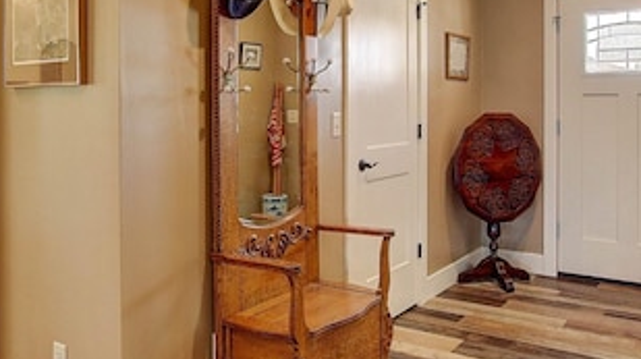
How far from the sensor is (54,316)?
2.41 metres

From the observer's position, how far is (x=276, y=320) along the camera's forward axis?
246cm

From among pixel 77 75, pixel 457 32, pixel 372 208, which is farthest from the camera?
pixel 457 32

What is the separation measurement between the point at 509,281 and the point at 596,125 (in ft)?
4.06

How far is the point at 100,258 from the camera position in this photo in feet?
7.26

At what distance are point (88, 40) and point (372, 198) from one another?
6.19ft

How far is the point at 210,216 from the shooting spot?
8.15 feet

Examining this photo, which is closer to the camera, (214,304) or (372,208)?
(214,304)

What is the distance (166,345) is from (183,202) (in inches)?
19.5

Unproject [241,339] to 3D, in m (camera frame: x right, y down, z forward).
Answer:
(-0.29, 0.57, 2.47)

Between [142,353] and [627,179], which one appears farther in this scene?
[627,179]

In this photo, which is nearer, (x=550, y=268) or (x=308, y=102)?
(x=308, y=102)

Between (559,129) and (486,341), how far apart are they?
6.20 feet

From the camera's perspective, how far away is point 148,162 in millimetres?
2209

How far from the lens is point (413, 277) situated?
410 centimetres

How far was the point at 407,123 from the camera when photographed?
12.9ft

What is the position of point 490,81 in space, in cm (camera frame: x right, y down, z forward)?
(128, -74, 498)

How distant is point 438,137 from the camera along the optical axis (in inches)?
172

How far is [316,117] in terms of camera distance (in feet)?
9.79

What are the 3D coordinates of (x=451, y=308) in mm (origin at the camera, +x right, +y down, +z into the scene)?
(780, 760, 4097)

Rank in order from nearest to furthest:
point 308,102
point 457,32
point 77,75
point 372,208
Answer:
point 77,75, point 308,102, point 372,208, point 457,32

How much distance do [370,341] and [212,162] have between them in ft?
3.16

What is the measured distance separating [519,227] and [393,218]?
154cm
